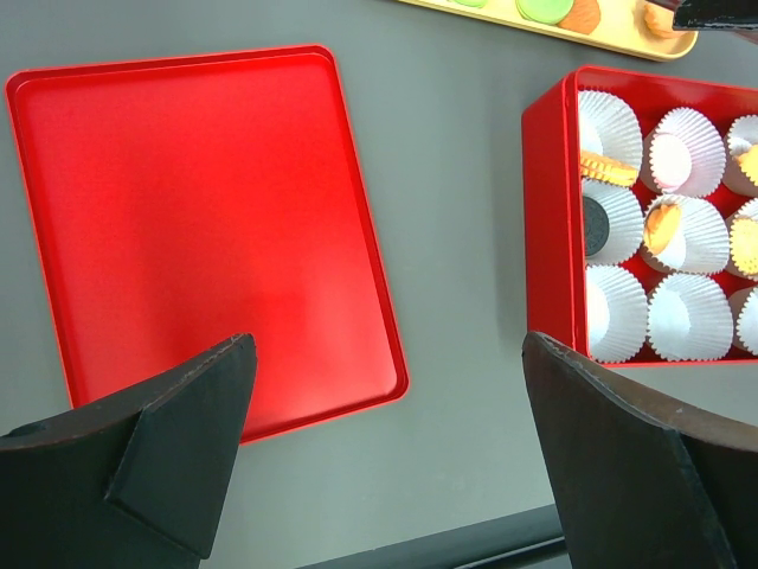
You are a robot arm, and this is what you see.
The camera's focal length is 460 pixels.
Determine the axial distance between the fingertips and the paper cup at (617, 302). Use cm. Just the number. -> 12.9
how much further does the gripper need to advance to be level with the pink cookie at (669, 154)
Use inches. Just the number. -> 9.5
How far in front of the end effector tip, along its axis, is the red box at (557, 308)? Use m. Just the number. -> 0.108
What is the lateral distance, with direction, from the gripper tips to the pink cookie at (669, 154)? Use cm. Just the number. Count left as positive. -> -22.8
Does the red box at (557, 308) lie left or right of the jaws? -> right
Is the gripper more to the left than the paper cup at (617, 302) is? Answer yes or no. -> Yes.
